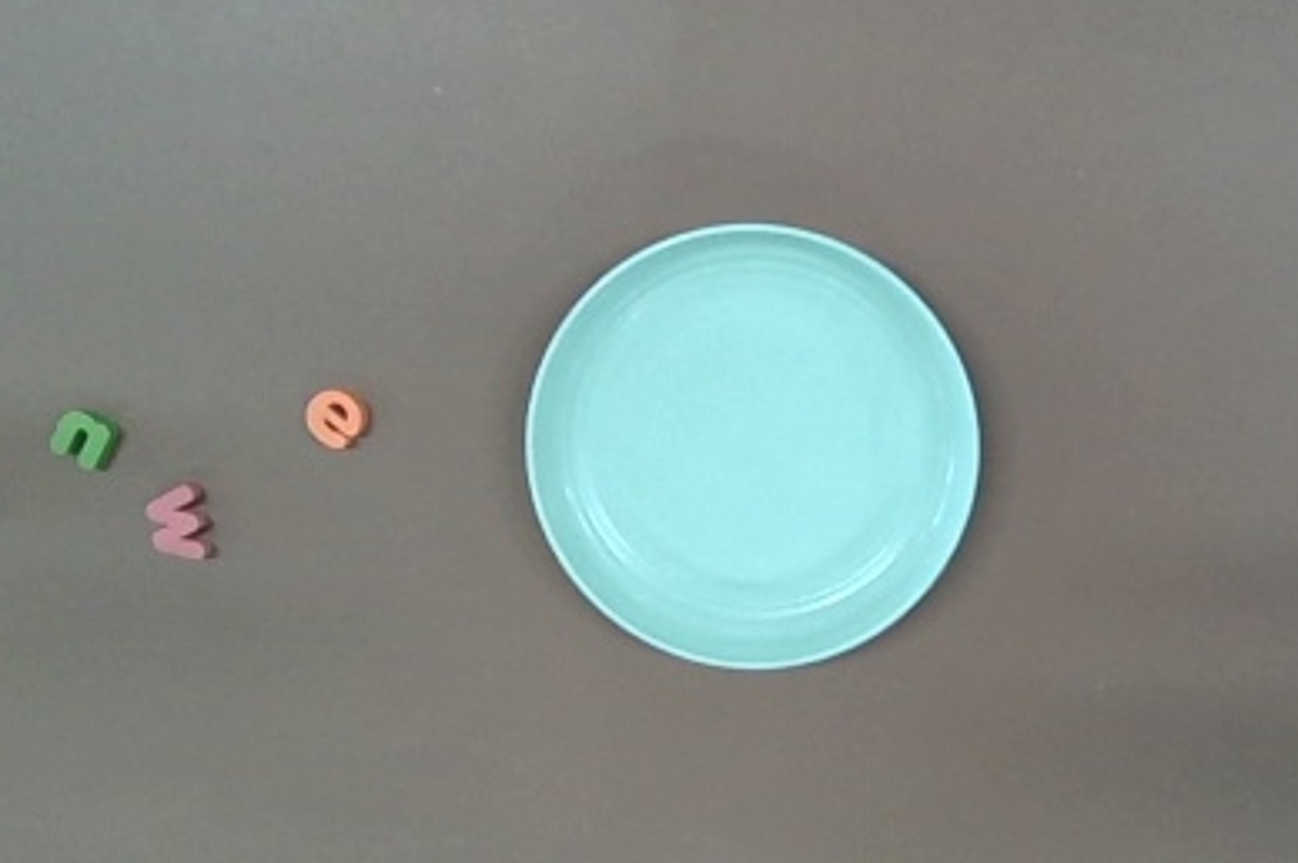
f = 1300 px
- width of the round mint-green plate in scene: 7.8 in
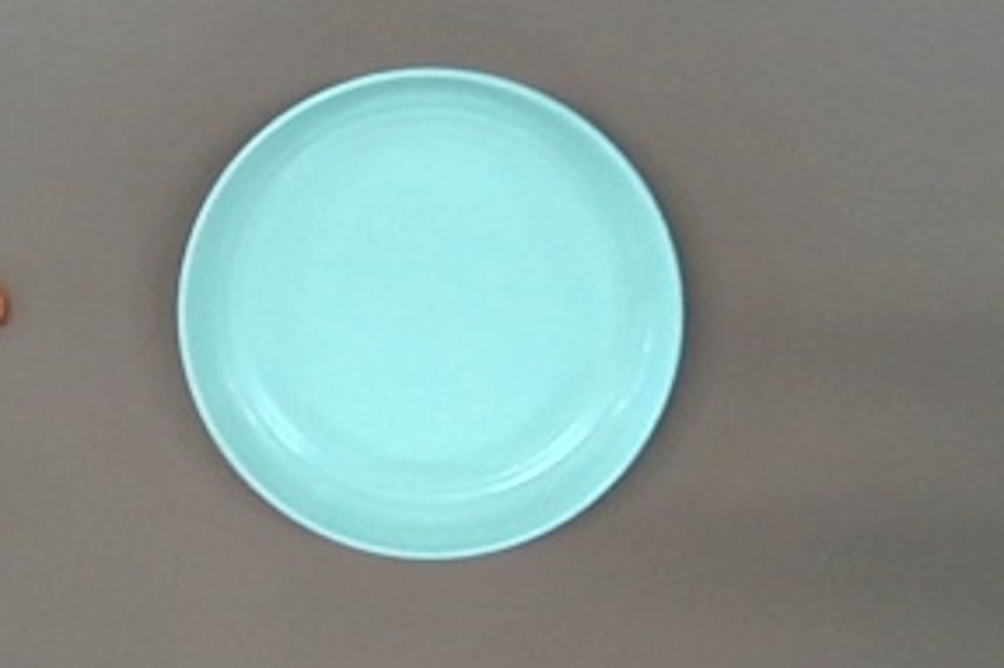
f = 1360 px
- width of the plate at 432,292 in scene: 7.8 in
